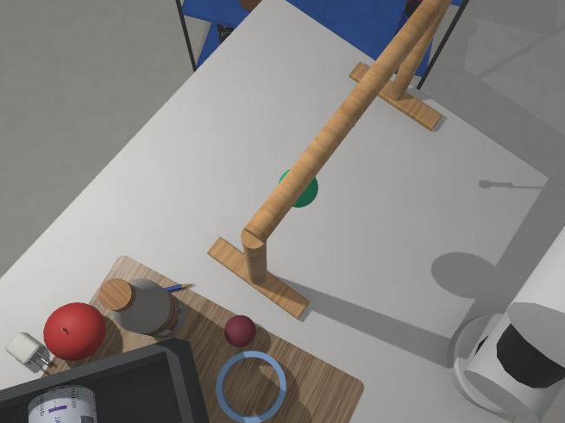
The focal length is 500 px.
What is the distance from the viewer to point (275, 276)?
0.708 meters

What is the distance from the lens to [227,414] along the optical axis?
2.099 ft

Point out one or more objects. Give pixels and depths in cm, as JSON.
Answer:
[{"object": "charger", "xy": [27, 350], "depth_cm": 65.5}, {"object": "bottle", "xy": [143, 307], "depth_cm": 52.6}]

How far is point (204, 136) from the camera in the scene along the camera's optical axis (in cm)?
78.0

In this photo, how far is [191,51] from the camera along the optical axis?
1.745m

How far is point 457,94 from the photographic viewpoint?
188.2cm

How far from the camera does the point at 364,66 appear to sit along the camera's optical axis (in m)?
0.811

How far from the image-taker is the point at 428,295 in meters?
0.717

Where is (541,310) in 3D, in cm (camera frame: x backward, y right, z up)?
(-34.1, 18.1, -7.0)

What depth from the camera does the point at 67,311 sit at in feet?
2.086

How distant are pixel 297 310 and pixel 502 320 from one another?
268 millimetres

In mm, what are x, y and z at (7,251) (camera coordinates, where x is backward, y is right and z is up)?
(-1662, -891, -132)

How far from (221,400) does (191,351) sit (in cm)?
7.9

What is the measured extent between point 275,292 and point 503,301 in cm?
33.5

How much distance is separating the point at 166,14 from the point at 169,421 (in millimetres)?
1672
